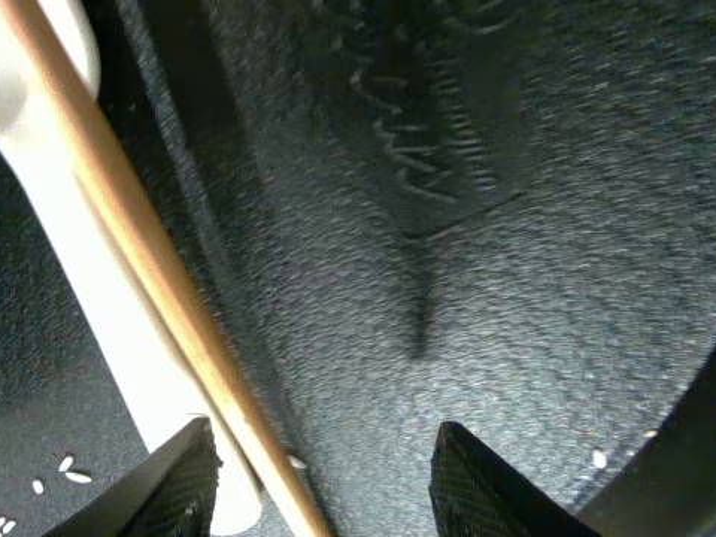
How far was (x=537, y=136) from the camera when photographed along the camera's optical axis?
0.288 ft

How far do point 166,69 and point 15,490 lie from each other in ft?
0.441

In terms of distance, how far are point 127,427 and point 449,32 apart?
0.119 m

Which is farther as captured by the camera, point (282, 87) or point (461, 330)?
point (461, 330)

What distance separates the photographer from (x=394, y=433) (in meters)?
0.121

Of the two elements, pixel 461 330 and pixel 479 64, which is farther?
pixel 461 330

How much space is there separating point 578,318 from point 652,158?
3.4cm

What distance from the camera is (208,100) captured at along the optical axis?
0.281 feet

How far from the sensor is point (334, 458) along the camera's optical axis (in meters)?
0.126

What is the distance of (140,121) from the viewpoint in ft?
0.286

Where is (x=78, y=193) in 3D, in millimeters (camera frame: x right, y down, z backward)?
(-50, -14, -83)

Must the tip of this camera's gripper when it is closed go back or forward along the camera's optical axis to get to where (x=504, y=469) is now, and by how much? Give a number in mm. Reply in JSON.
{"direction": "back", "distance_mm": 21}

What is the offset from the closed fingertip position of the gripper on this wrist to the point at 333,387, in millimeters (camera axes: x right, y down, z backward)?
(1, -6, -20)

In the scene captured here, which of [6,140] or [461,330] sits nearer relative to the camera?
[6,140]

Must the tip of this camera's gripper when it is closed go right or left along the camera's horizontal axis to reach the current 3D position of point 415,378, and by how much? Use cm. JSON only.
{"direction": "right", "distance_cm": 2.0}

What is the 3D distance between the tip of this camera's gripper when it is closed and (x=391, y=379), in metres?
0.025

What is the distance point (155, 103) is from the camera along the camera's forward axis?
8.6cm

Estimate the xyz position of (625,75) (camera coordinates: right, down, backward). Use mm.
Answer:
(44, -32, -83)

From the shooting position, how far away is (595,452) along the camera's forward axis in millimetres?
121

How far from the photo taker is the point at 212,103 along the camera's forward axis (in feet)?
0.282

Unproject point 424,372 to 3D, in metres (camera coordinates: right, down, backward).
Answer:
(0.015, 0.024, -0.112)

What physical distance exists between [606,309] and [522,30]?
58 mm

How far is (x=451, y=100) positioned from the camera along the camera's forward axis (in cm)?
8.5

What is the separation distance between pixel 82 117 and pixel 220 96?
0.076 ft
